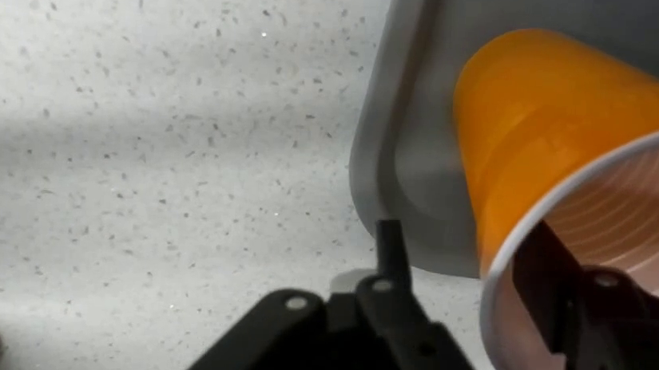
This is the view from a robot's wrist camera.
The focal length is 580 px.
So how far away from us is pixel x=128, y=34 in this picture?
The camera is 0.219 m from pixel x=128, y=34.

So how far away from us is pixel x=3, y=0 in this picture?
The camera is 0.210 m from pixel x=3, y=0.

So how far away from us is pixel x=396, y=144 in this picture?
The camera is 0.242 m from pixel x=396, y=144.

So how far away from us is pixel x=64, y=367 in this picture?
The camera is 0.306 m from pixel x=64, y=367.

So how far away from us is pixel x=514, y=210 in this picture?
The camera is 0.135 m from pixel x=514, y=210.

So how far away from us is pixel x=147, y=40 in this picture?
The camera is 0.220 m from pixel x=147, y=40.

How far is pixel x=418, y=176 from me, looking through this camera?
Roughly 0.254 m.

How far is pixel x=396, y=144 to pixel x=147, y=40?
They're about 0.104 m apart.

